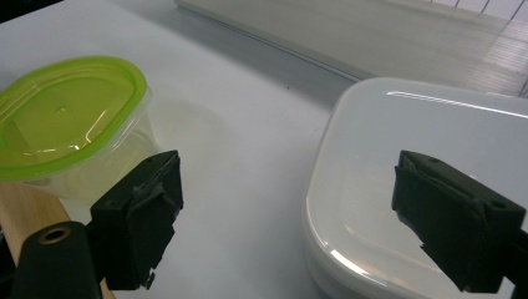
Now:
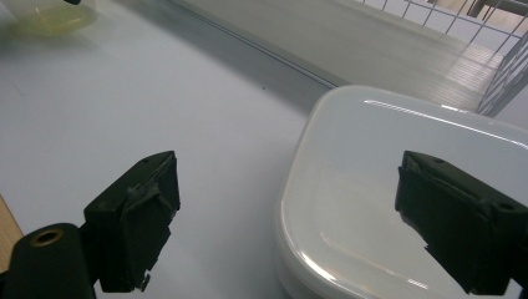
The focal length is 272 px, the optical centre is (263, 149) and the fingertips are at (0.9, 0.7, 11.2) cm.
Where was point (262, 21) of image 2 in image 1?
[283, 22]
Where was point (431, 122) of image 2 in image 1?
[465, 110]
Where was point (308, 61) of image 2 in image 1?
[331, 57]
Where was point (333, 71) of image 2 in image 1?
[357, 65]
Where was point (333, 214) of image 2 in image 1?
[360, 208]
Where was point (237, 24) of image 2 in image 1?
[259, 27]
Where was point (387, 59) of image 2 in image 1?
[415, 46]
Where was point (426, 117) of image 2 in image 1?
[459, 105]
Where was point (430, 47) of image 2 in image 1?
[463, 30]
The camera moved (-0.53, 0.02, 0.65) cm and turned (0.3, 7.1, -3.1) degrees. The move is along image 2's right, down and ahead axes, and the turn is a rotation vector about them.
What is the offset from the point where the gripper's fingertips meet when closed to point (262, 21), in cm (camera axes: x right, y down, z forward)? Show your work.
In image 1: (283, 22)
Lens distortion: small
With the camera's turn undone = (283, 22) rotated by (-0.3, -7.1, 3.1) degrees = (256, 24)
Parallax in x = 256 - 262 = -6 px, too small to triangulate
Depth by eye ≈ 29.3 cm
Right of the camera = (x - centre x) · depth / focal length = (262 - 263) · 29.3 / 272 = -0.1 cm
Down from the camera = (y - centre y) · depth / focal length = (21 - 149) · 29.3 / 272 = -13.8 cm
Offset = (right, down, depth) - fingertips = (-0.1, -13.8, 29.3) - (0.9, 0.7, 11.2) = (-1.0, -14.5, 18.1) cm
Between the fingers? no
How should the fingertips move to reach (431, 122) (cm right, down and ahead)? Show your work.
In image 1: (465, 110)
Lens distortion: small, but there's too little parallax to triangulate reliably
Depth by eye ≈ 20.7 cm
Right of the camera = (x - centre x) · depth / focal length = (431 - 263) · 20.7 / 272 = 12.8 cm
Down from the camera = (y - centre y) · depth / focal length = (122 - 149) · 20.7 / 272 = -2.1 cm
Offset = (right, down, depth) - fingertips = (12.8, -2.1, 20.7) - (0.9, 0.7, 11.2) = (11.9, -2.8, 9.5) cm
Between the fingers? no
